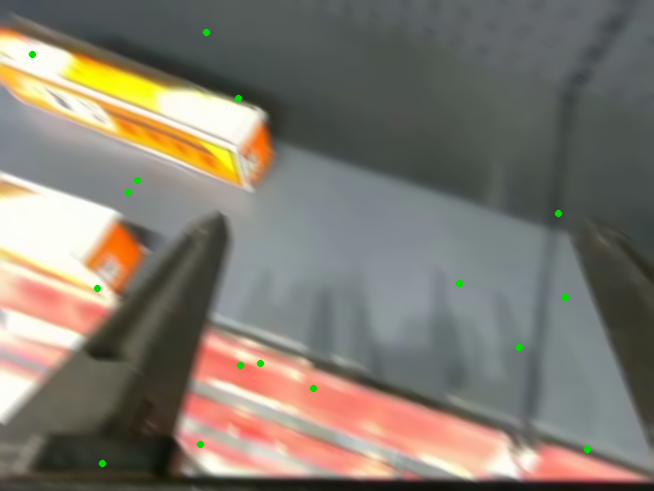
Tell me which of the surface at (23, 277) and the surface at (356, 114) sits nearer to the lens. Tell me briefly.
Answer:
The surface at (23, 277), by the look of it.
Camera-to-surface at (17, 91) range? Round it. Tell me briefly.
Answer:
I'd estimate 13 in.
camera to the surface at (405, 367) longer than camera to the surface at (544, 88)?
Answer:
Nope.
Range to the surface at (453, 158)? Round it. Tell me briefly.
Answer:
Maybe 13 in.
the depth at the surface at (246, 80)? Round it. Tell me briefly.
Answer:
Its depth is about 14 in.
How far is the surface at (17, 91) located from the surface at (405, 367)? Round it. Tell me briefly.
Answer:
Close to 13 in.
